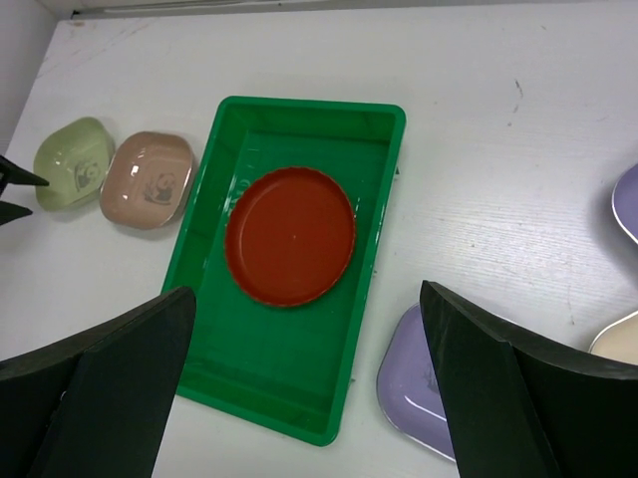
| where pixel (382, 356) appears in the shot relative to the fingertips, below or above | below |
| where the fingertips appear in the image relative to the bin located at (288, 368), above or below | above |
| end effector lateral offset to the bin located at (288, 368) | left by 3 centimeters |
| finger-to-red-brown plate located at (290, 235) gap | 35 centimeters |
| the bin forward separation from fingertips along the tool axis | 10 centimeters |
